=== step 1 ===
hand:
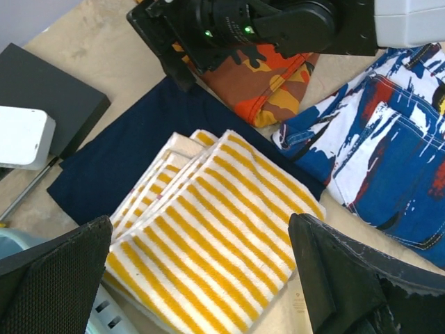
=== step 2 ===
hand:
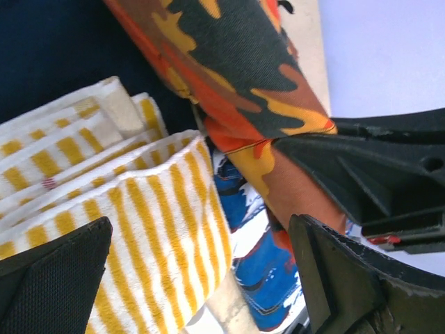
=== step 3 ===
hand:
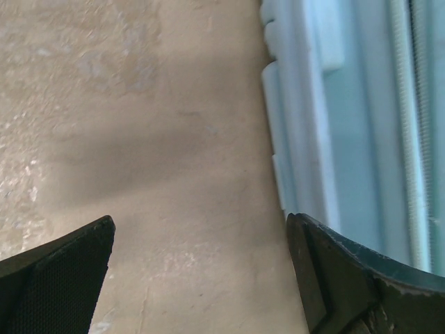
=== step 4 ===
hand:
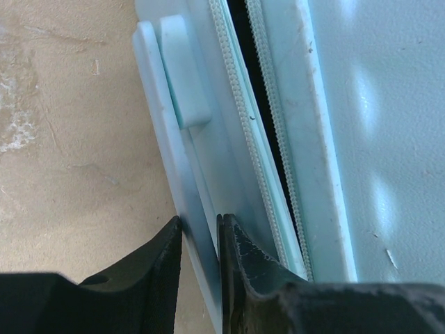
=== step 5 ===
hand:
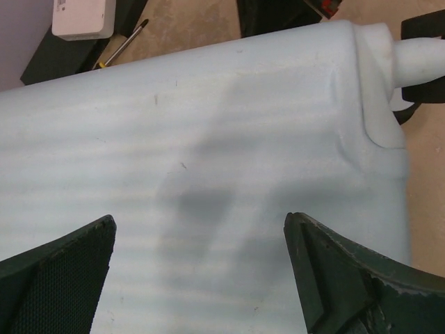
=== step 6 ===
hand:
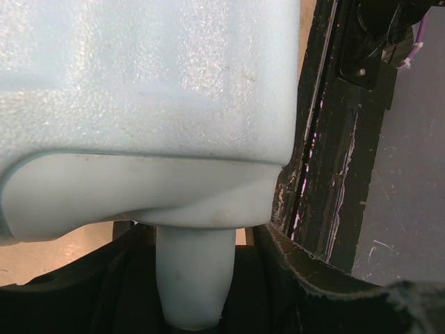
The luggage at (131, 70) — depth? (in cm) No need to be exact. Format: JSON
{"value_cm": 7}
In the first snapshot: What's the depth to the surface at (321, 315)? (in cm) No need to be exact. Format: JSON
{"value_cm": 11}
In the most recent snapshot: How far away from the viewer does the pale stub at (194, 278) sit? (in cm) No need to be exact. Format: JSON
{"value_cm": 9}
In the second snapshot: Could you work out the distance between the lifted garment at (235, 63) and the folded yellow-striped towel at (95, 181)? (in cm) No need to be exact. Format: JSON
{"value_cm": 11}
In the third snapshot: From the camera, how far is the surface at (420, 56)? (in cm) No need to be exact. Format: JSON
{"value_cm": 11}
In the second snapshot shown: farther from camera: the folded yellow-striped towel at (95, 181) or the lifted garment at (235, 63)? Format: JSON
{"value": "folded yellow-striped towel"}
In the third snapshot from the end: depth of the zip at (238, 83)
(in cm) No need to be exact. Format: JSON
{"value_cm": 10}
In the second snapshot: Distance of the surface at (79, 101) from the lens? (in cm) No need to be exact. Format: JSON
{"value_cm": 19}
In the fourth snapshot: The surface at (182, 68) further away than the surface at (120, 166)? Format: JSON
{"value": false}
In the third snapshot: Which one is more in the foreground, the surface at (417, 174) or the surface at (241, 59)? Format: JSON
{"value": "surface at (417, 174)"}
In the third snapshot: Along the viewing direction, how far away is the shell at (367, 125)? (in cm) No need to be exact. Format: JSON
{"value_cm": 14}
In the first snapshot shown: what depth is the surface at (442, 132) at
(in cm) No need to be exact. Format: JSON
{"value_cm": 39}
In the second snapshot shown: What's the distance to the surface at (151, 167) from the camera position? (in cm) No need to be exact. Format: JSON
{"value_cm": 20}
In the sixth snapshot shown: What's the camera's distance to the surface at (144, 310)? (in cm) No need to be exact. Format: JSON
{"value_cm": 9}
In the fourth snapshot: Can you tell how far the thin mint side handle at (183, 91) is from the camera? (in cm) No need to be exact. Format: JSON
{"value_cm": 12}
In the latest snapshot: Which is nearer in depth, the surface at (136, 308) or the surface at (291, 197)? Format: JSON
{"value": "surface at (136, 308)"}
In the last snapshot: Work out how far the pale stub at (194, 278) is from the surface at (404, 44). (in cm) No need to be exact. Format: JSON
{"value_cm": 51}
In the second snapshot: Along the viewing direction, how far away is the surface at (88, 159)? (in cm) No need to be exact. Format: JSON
{"value_cm": 18}
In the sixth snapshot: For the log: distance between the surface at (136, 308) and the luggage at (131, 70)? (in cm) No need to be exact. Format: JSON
{"value_cm": 7}
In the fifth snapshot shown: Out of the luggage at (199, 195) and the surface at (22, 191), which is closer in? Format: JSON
{"value": "luggage at (199, 195)"}
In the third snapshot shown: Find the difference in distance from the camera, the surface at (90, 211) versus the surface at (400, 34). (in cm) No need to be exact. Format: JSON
{"value_cm": 8}
